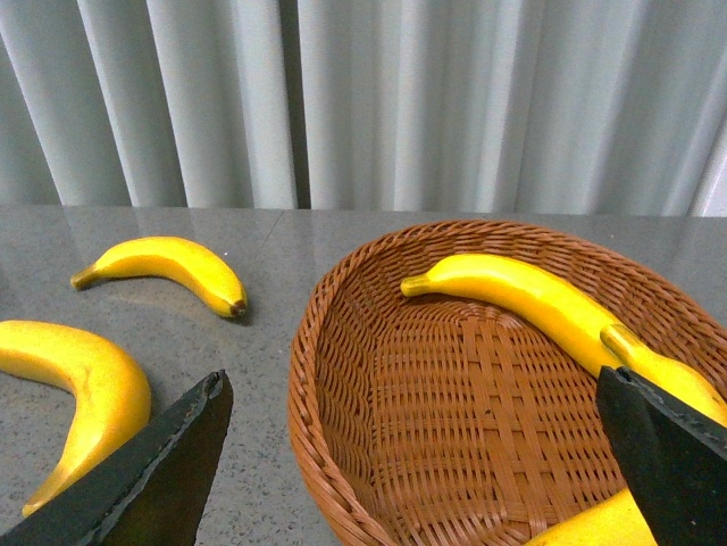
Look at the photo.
1. What distance lies between the wicker basket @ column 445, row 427 and the tips of the gripper (cm)? Digits only.
19.5
2. What distance lies between the banana @ column 180, row 261 and the tips of the gripper (cm)? Digits only.
37.0
